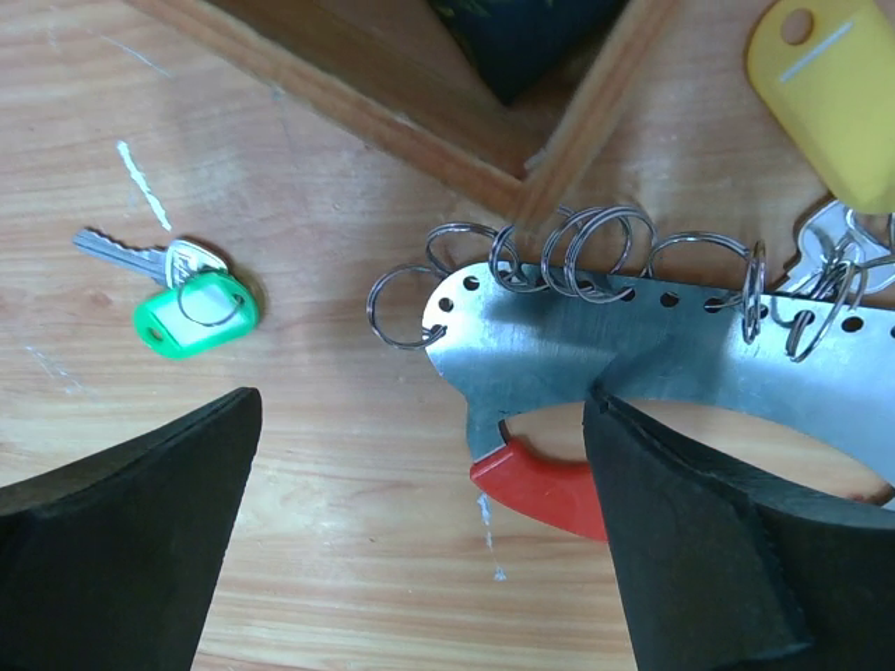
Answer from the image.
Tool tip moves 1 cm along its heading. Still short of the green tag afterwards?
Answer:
Yes
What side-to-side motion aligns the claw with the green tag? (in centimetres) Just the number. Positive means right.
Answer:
-7.5
